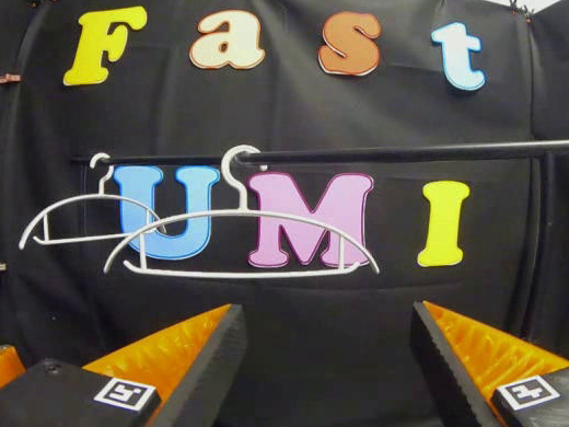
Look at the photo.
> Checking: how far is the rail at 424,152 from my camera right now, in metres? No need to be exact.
The depth of the rail at 424,152 is 0.33 metres.
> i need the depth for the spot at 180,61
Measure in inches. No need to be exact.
In camera coordinates, the spot at 180,61 has a depth of 37 inches.
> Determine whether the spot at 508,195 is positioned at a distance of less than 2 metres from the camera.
Yep.
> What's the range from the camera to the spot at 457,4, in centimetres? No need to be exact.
The distance from the camera to the spot at 457,4 is 95 centimetres.
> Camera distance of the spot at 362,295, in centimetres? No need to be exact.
Along the camera's viewing axis, the spot at 362,295 is 103 centimetres out.
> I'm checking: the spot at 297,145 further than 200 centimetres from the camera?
Nope.
